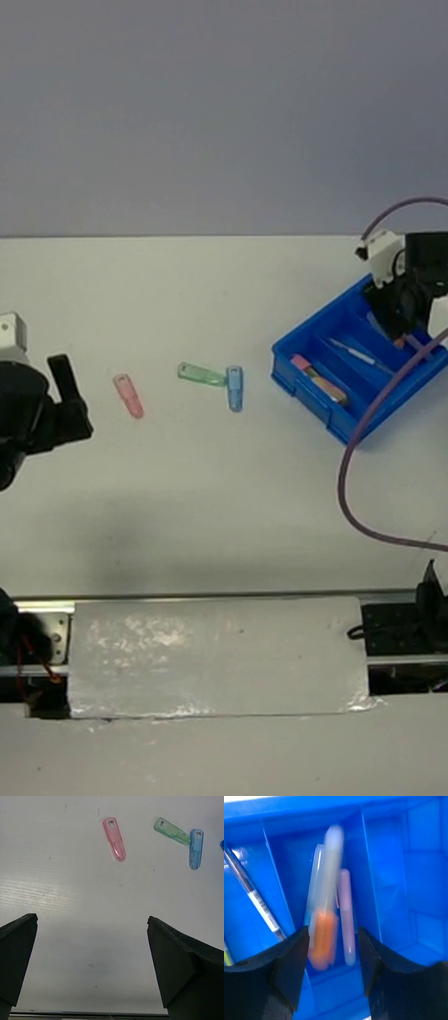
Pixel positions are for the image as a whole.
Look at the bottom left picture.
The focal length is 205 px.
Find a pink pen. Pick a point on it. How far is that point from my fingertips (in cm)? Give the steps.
Where the fingertips would meet: at (90, 920), depth ≈ 14.9 cm
Pink pen: at (114, 839), depth ≈ 39.1 cm
Forward = object depth - fingertip depth = 39.1 - 14.9 = 24.2 cm
Right of the fingertips ≈ 3.6 cm
Down from the fingertips ≈ -12.8 cm
Distance = sqrt(forward^2 + right^2 + down^2) = sqrt(24.2^2 + 3.6^2 + (-12.8)^2) = 27.6 cm
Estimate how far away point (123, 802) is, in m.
0.412
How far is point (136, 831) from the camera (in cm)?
41.3
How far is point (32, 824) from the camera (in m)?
0.373
